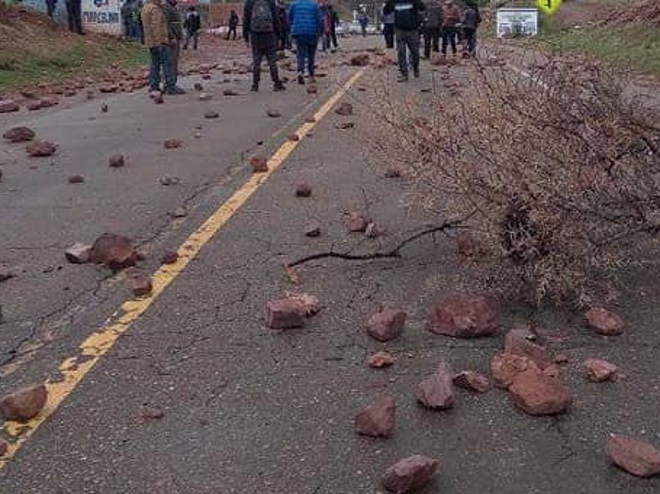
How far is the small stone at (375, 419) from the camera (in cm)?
354.3
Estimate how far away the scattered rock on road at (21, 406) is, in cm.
372.7
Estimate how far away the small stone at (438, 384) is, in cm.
379.1
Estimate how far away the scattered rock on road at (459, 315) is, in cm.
459.8
